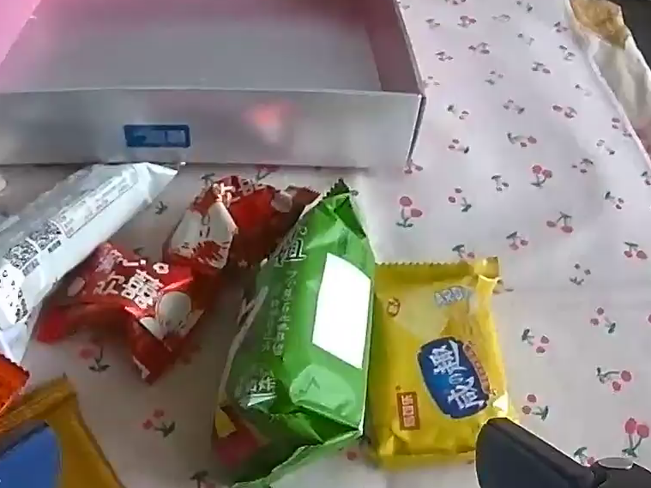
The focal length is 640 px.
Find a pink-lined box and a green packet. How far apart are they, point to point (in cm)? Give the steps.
Pink-lined box: pixel (266, 51), depth ≈ 38.3 cm
Green packet: pixel (294, 384), depth ≈ 19.4 cm
Offset in the image plane ≈ 17.1 cm
Depth offset = 38.3 − 19.4 = 18.9 cm
Total distance = √(offset in the image plane² + depth offset²) = √(17.1² + 18.9²) = 25.5 cm
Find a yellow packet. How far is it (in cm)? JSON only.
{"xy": [437, 381], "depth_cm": 22.9}
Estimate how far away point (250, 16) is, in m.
0.410
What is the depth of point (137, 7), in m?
0.419
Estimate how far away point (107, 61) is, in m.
0.378
